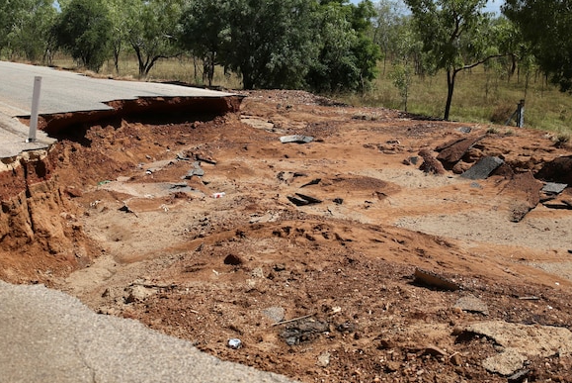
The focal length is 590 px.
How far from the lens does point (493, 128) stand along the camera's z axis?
16.5m

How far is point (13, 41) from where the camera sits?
4470cm

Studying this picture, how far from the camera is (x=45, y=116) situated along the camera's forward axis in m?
11.2

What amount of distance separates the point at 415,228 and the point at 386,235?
1934mm

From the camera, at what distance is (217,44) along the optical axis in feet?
88.5

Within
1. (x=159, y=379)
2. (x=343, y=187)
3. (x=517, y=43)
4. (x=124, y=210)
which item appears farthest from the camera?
(x=517, y=43)

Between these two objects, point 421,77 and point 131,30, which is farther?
point 421,77

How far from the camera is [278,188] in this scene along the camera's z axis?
12.0 meters

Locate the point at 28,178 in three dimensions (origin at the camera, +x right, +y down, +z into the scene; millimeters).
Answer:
(-3558, -177, 7894)

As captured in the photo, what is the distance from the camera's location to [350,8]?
34970 mm

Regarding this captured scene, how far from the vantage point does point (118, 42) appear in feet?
117

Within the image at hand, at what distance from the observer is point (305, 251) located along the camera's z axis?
7336 mm

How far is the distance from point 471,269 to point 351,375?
3.80m

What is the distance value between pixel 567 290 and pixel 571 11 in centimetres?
1415

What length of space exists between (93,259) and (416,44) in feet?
93.6

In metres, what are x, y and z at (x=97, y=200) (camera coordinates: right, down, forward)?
(-3.47, 0.16, 10.62)

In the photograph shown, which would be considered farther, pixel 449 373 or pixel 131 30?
pixel 131 30

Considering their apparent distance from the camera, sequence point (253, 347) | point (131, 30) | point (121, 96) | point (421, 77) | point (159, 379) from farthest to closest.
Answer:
1. point (421, 77)
2. point (131, 30)
3. point (121, 96)
4. point (253, 347)
5. point (159, 379)

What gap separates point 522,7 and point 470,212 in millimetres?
11252

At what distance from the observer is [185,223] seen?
377 inches

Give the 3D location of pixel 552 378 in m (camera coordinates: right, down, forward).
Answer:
(1.70, 1.20, 3.99)

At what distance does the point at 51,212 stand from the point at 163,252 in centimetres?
170

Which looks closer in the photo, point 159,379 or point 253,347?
point 159,379
